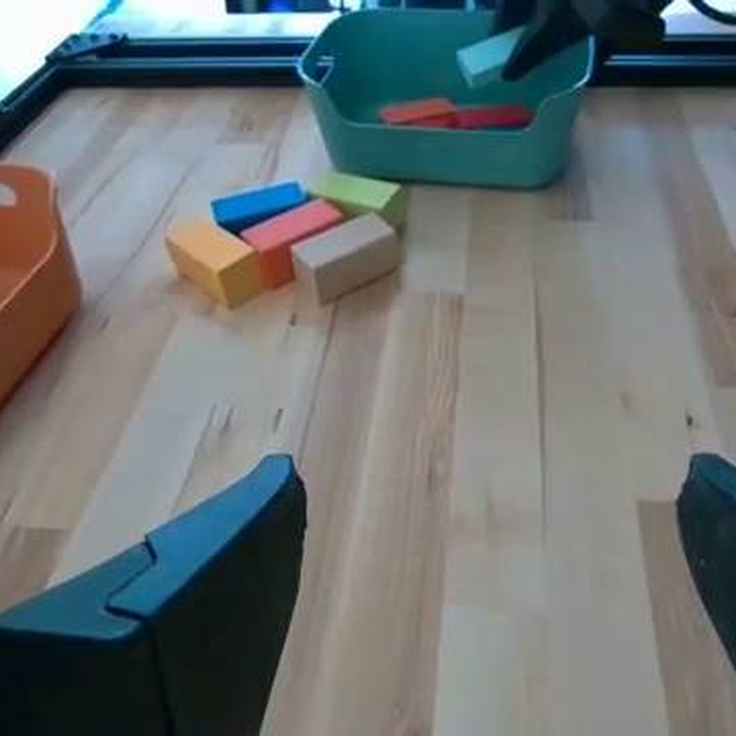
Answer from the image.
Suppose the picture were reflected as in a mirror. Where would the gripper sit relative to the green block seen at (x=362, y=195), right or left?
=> left
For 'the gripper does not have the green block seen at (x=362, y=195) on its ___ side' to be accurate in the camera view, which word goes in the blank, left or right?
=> right
